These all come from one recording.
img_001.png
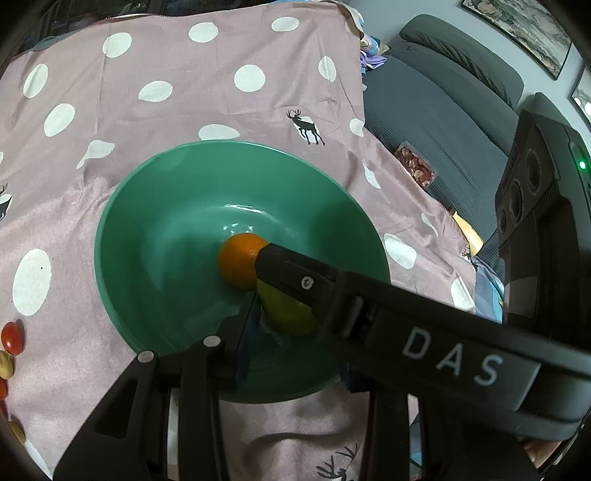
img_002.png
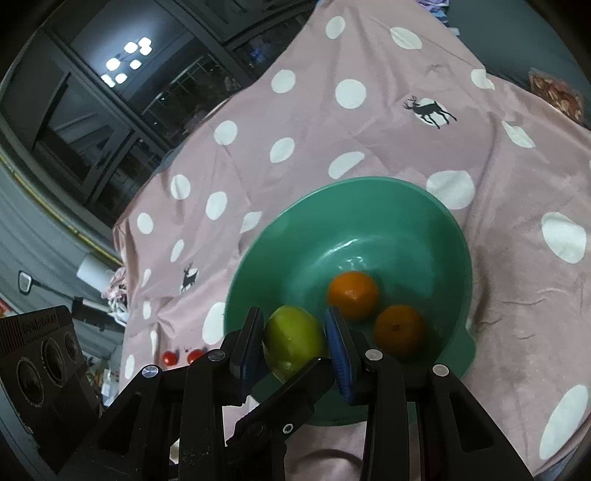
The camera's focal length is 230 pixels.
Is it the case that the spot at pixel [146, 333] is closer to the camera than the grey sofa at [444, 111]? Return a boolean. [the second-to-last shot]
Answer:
True
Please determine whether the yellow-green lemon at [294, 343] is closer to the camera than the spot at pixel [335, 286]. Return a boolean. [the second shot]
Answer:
True
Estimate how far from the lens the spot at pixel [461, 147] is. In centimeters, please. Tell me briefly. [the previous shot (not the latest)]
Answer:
48.7 cm or so.
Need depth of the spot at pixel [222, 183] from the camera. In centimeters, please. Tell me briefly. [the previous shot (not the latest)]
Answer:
Looks like 21.0 cm.
